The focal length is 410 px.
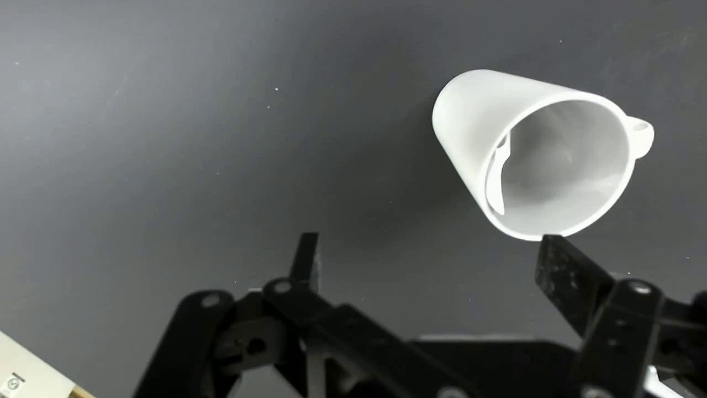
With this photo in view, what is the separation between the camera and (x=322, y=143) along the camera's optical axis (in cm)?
33.3

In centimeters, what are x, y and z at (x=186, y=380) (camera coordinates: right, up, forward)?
(-3.4, -3.6, 8.1)

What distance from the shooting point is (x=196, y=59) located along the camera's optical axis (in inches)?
11.68

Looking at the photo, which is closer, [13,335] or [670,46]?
[670,46]

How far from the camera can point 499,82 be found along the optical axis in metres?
0.256

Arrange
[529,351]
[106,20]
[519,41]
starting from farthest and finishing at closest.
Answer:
[519,41]
[106,20]
[529,351]

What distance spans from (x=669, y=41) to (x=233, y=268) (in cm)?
41.3

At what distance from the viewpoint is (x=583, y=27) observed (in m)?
0.311

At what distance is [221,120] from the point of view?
31.8 cm

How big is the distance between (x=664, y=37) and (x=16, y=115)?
500mm

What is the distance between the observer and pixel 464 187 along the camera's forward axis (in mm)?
362

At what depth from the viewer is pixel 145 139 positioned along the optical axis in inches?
12.57

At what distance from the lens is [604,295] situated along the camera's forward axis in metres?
0.122

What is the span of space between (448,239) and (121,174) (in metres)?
0.290

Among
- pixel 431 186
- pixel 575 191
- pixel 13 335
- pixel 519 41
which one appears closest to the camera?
pixel 575 191

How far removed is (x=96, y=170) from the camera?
327 millimetres

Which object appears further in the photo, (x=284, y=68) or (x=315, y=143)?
(x=315, y=143)

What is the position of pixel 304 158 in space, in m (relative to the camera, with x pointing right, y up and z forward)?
(-0.043, 0.035, 0.338)

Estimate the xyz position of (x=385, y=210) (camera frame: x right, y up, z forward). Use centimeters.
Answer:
(2.7, -0.9, 36.6)

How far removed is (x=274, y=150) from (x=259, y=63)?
68 millimetres

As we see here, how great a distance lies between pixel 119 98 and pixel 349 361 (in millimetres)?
303

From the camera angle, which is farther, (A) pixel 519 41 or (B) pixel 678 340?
(A) pixel 519 41

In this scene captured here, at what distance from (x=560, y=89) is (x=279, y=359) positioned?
0.189 meters
